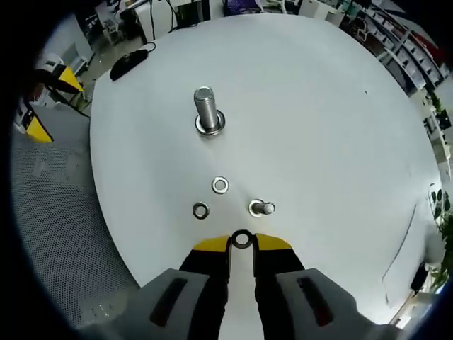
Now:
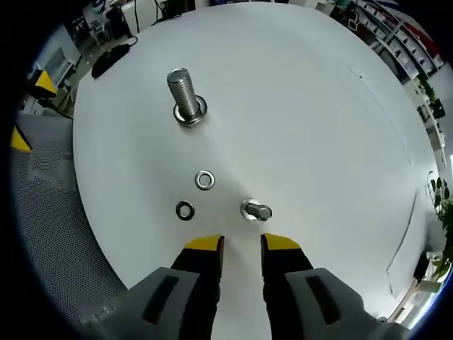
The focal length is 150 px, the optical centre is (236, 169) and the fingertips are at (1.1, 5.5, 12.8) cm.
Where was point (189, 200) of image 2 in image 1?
[205, 202]
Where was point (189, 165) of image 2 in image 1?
[206, 172]
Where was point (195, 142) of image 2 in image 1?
[213, 151]
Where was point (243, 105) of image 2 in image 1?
[256, 119]
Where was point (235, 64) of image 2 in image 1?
[250, 77]
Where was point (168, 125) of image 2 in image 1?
[188, 134]
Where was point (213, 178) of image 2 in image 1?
[227, 184]
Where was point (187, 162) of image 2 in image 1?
[204, 170]
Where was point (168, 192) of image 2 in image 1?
[184, 195]
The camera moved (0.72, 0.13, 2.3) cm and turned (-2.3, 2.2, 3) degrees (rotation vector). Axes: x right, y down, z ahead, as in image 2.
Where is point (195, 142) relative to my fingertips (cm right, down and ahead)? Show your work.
Same point in image 1: (213, 151)
Lens distortion: small
Corrected for the turn = (213, 151) rotated by (2.3, -2.2, -3) degrees = (206, 146)
Shift in x = 206 - 195 = 11 px
Pixels from centre = 206 - 236 = -30 px
Depth = (focal length · move right - pixels from centre · move ahead) / shift = (150 · 0.72 - (-30) · 2.3) / 11 = (108 - (-69)) / 11 = 177 / 11 = 16.1 cm
Right of the camera ≈ -4.6 cm
Down from the camera ≈ -3.1 cm
From the fingertips = (right, down, depth) - fingertips = (-4.6, -3.1, 16.1) - (1.1, 5.5, 12.8) = (-5.7, -8.6, 3.3) cm
Between the fingers? no
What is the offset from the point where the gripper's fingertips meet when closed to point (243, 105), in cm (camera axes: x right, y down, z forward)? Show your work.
Same point in image 1: (256, 119)
Lens distortion: small
Corrected for the turn = (256, 119) rotated by (2.3, -2.2, -3) degrees = (248, 112)
Shift in y = 112 - 105 = 7 px, too small to triangulate
Depth by eye ≈ 16.4 cm
Right of the camera ≈ 0.8 cm
Down from the camera ≈ -7.4 cm
From the fingertips = (right, down, depth) - fingertips = (0.8, -7.4, 16.4) - (1.1, 5.5, 12.8) = (-0.3, -12.9, 3.6) cm
Between the fingers? no
